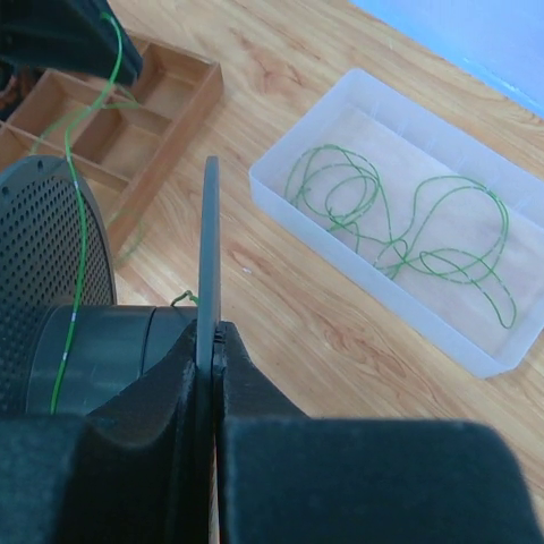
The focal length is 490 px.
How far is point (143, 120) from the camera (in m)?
0.549
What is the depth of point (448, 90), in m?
0.558
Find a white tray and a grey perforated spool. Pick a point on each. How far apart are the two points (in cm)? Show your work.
White tray: at (363, 119), depth ~ 55.0 cm
Grey perforated spool: at (9, 271), depth ~ 14.3 cm
Offset across the image ~ 27.2 cm
Depth offset = 55.0 - 14.3 = 40.7 cm
Distance = sqrt(offset across the image**2 + depth offset**2) = sqrt(27.2**2 + 40.7**2) = 49.0 cm
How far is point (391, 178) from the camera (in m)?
0.519
